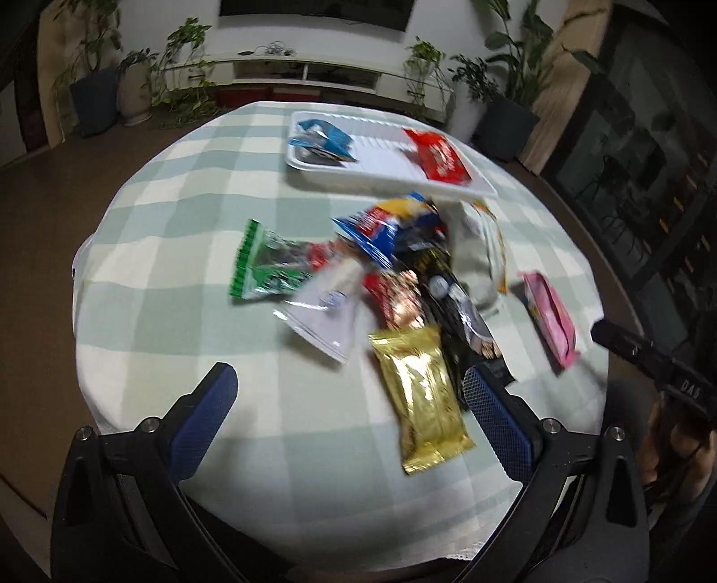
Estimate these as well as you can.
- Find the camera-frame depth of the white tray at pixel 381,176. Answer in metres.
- 0.280 m
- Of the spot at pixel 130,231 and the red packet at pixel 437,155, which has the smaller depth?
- the spot at pixel 130,231
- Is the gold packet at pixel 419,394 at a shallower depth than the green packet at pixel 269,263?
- yes
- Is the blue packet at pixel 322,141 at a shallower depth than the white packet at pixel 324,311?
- no
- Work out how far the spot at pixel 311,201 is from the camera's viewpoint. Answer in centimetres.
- 26.7 cm
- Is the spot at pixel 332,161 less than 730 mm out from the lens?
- yes
